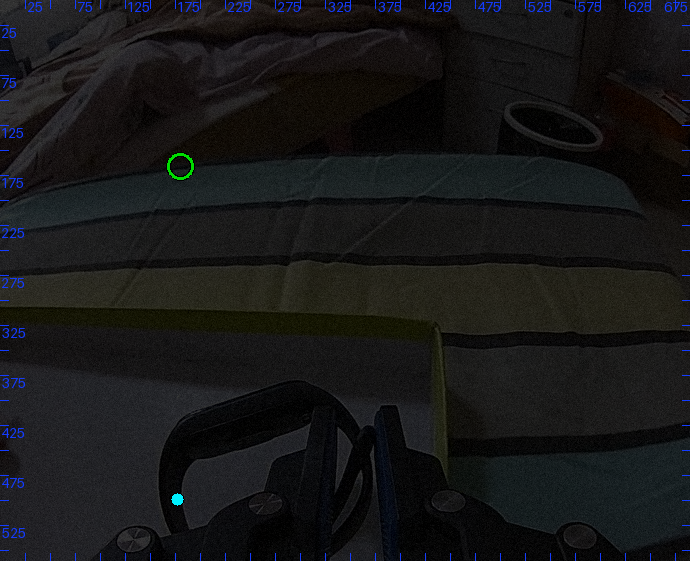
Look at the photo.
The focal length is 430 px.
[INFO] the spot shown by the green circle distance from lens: 321 millimetres
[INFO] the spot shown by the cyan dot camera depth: 109 millimetres
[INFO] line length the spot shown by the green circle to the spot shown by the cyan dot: 278 millimetres
